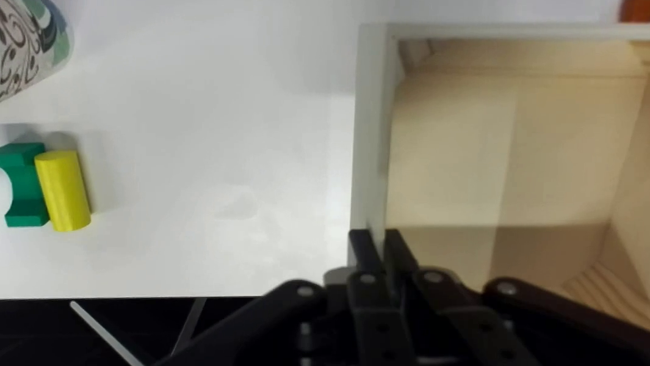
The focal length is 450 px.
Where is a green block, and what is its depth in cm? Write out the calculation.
Location: (11, 157)
Endpoints: (14, 144), (19, 226)
Size in pixels = √((19 − 14)² + (226 − 144)²) = 82 px
Actual size ≈ 6.5 cm
Depth = focal length × actual size / size in pixels = 450 × 6.5 / 82 = 35.7 cm
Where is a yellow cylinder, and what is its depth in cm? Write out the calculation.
Location: (57, 165)
Endpoints: (54, 151), (72, 230)
Size in pixels = √((72 − 54)² + (230 − 151)²) = 81 px
Actual size ≈ 6.4 cm
Depth = focal length × actual size / size in pixels = 450 × 6.4 / 81 = 35.6 cm
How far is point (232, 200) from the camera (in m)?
0.38
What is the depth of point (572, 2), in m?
0.30
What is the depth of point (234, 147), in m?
0.36
